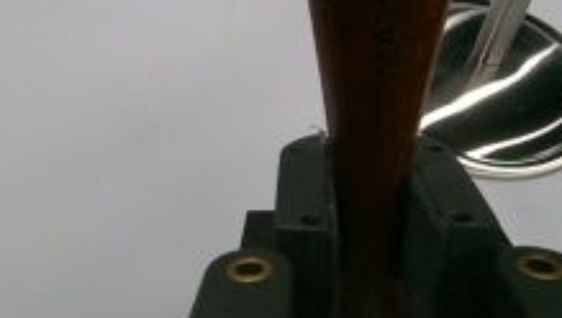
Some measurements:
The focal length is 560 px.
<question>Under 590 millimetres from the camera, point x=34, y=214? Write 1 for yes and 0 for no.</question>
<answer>1</answer>
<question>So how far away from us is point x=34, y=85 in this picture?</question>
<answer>330 millimetres</answer>
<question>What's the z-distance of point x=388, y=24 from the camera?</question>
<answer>70 millimetres</answer>
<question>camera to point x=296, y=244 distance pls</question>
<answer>77 millimetres</answer>
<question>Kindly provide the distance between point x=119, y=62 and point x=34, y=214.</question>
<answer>109 millimetres</answer>
